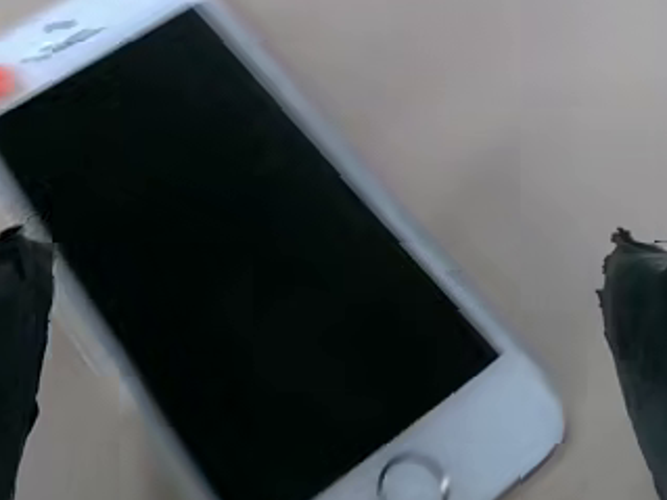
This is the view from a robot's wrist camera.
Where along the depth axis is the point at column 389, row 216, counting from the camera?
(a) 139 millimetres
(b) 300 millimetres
(a)
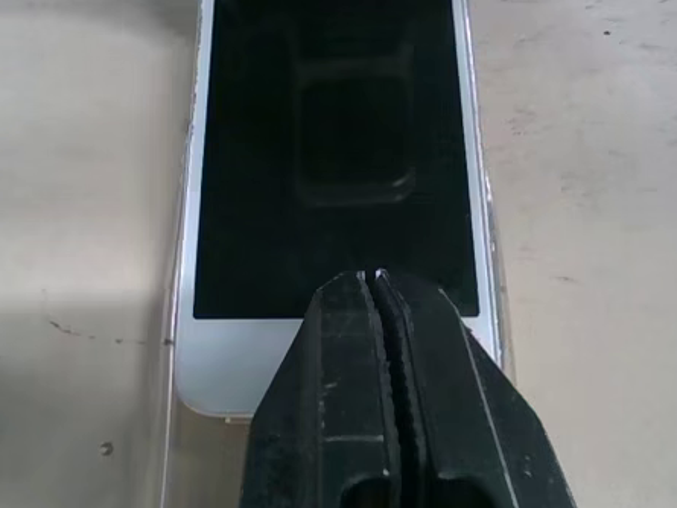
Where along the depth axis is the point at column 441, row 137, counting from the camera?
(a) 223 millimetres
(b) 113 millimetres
(b)
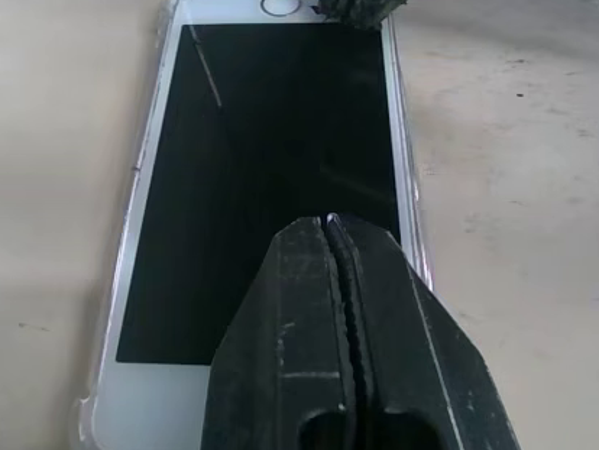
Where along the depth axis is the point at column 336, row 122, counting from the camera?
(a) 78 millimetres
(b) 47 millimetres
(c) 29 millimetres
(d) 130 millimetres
(d)
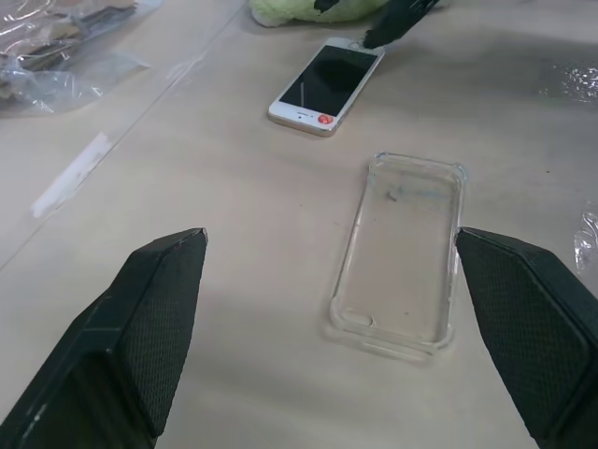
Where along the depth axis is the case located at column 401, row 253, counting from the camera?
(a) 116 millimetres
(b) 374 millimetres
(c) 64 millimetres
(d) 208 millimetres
(d)
